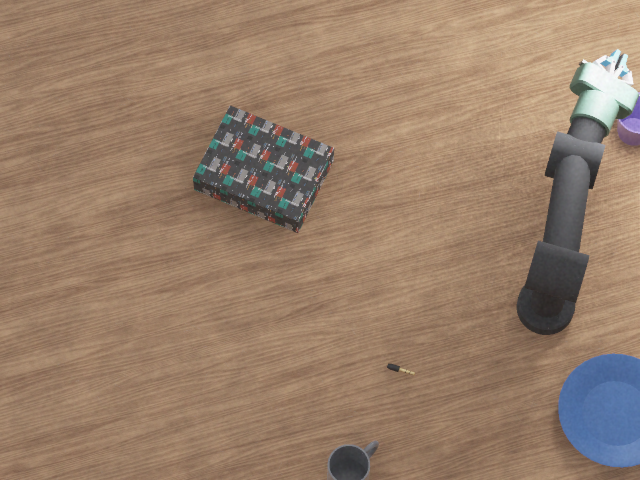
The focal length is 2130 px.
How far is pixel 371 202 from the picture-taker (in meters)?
3.946

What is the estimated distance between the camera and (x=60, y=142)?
13.081 feet

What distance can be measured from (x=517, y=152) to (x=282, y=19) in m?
0.522

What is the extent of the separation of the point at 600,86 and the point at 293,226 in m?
0.624

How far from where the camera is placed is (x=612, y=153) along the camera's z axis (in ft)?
13.084

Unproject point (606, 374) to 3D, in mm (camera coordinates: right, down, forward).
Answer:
(512, 241, 3813)

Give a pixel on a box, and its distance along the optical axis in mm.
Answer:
[263,169], 3905 mm

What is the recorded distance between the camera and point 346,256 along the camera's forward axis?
3.905 metres

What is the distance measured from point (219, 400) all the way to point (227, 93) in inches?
23.94

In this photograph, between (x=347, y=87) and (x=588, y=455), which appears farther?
(x=347, y=87)

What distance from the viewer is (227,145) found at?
12.870 feet

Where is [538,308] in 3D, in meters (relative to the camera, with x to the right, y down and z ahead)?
(0.389, 0.122, 3.801)

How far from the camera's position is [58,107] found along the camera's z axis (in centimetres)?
401.4

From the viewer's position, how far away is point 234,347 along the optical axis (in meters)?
3.836

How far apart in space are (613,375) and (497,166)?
45.6 centimetres

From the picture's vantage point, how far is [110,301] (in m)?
3.867

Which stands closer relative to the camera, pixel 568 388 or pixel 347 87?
pixel 568 388
